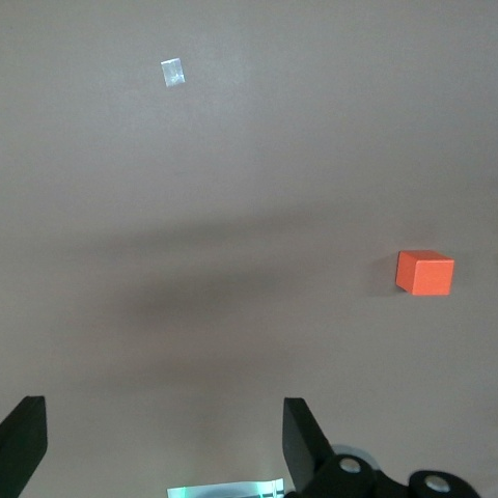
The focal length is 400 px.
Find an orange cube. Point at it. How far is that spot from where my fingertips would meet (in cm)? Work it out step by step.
Where the fingertips would meet: pixel (166, 405), depth ~ 16.4 cm
Orange cube: pixel (424, 272), depth ~ 52.2 cm
Ahead = object depth - fingertip depth = 52.2 - 16.4 = 35.8 cm
Right of the fingertips ~ 31.5 cm
Down from the fingertips ~ -3.8 cm
Total distance = sqrt(ahead**2 + right**2 + down**2) = sqrt(35.8**2 + 31.5**2 + (-3.8)**2) = 47.8 cm
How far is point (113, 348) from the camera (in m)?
0.60
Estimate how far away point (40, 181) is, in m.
0.53
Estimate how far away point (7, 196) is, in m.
0.54
